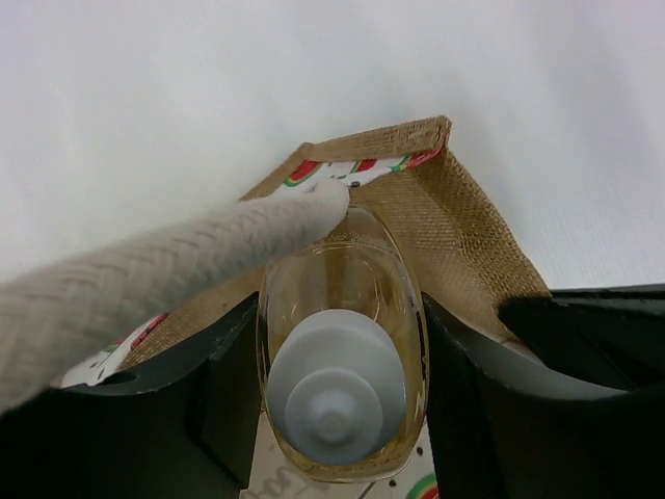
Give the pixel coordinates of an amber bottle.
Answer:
(338,312)

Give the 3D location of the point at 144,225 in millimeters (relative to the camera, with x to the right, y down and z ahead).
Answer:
(-157, -20, 328)

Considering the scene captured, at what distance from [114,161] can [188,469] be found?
0.32m

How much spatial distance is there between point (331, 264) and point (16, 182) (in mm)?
347

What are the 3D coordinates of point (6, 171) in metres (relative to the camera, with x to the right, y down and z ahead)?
(-0.274, -0.065, 0.332)

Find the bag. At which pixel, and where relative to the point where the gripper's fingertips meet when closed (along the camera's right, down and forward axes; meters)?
(457, 234), offset (0.054, -0.026, 0.036)

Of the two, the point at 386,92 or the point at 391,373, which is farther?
the point at 386,92

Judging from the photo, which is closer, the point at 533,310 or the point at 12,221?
the point at 533,310

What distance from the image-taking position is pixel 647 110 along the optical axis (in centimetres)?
32.1

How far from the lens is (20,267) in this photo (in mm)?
330

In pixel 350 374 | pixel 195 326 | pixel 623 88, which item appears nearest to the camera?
pixel 350 374

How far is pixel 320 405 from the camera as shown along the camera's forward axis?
8.0 cm

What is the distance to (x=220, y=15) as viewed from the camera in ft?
1.08

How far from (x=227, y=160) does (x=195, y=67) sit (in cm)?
8.2

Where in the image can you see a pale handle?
(157, 269)

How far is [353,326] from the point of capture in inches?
3.47

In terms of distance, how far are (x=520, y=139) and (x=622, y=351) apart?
216 mm

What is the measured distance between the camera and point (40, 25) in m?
0.33

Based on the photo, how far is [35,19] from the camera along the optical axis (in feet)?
1.10

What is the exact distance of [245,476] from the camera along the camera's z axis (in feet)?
0.36
